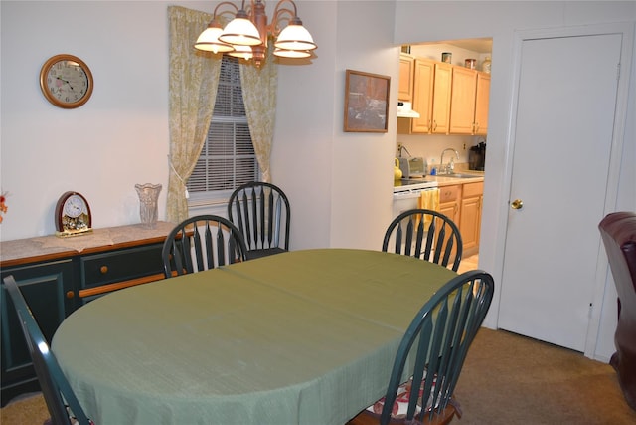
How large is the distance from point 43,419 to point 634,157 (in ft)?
11.8

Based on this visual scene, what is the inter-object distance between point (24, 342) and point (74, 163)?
1096 millimetres

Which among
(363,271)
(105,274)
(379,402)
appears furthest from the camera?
(105,274)

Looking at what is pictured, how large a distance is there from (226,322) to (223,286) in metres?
0.38

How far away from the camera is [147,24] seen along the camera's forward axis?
3270 millimetres

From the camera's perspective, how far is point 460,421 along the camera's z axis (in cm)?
251

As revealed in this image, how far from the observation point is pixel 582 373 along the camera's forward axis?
2990 mm

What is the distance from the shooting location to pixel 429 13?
381 centimetres

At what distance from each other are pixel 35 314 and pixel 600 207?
11.1 ft

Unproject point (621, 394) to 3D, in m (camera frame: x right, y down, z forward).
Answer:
(1.72, 1.03, 2.75)

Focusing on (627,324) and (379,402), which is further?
(627,324)

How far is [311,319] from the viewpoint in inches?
68.7

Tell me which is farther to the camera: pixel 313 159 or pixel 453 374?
pixel 313 159

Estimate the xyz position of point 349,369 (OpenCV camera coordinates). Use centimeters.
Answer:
(9, 47, 145)

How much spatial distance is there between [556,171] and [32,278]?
3.24m

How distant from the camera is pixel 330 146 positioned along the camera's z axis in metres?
3.74

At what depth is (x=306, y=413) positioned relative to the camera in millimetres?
1354

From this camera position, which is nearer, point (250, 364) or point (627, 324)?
point (250, 364)

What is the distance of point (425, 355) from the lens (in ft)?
4.99

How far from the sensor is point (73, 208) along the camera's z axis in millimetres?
2947

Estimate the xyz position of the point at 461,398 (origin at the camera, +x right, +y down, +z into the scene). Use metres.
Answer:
(0.80, 1.03, 2.70)

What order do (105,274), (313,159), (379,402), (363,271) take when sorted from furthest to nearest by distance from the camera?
(313,159) > (105,274) > (363,271) > (379,402)

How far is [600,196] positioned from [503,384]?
135 centimetres
